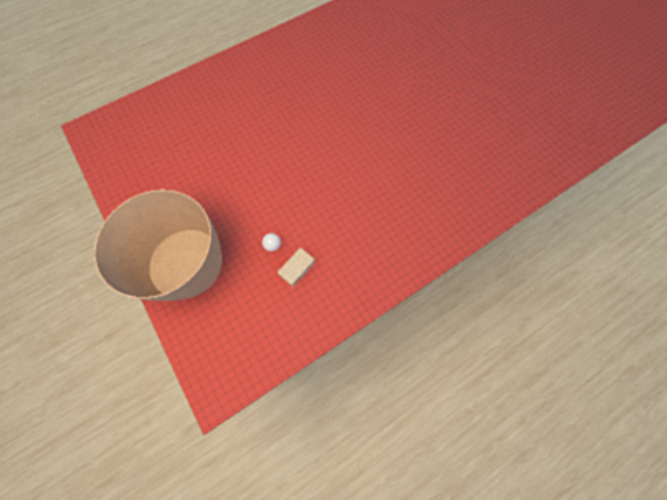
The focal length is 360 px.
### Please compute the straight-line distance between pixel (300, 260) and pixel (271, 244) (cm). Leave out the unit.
7.9

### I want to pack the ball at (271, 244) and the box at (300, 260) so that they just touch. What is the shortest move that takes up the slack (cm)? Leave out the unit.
4.4

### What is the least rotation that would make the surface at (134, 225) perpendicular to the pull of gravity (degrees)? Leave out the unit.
81

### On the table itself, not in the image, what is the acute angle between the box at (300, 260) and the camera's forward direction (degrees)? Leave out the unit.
44

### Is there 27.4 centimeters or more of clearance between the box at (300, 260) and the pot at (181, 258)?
no

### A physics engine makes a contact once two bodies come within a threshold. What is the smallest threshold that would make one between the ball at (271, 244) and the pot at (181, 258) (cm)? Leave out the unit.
9.7

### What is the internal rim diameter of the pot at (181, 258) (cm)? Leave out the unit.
22.6

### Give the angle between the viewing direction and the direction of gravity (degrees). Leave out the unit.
18

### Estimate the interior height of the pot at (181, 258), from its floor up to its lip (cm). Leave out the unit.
16.0

